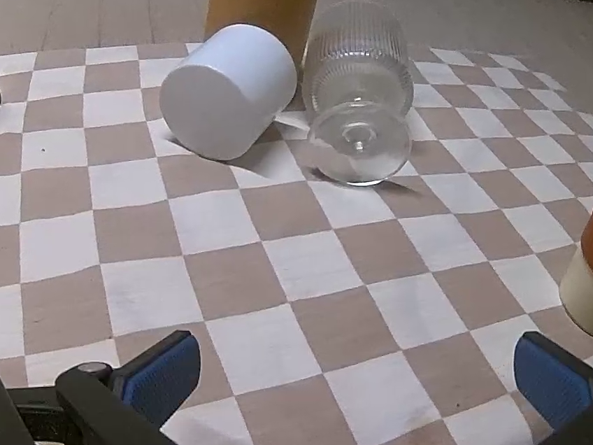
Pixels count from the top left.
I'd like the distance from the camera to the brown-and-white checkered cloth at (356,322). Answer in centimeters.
About 23.6 cm.
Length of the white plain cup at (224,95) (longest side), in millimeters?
About 82 mm.
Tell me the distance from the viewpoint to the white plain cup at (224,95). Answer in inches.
About 10.4 in.
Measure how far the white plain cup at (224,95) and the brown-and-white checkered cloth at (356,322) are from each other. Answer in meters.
About 0.135 m.
